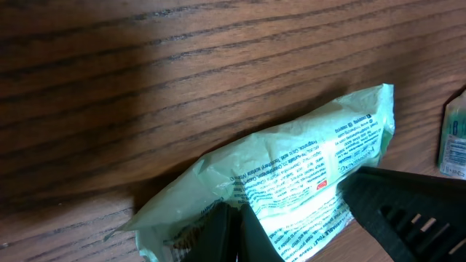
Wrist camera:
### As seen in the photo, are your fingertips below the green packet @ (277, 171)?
Yes.

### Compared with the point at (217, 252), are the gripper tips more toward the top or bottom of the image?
The gripper tips are closer to the top edge than the point at (217, 252).

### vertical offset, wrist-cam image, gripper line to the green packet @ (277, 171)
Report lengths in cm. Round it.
2 centimeters up in the wrist view.

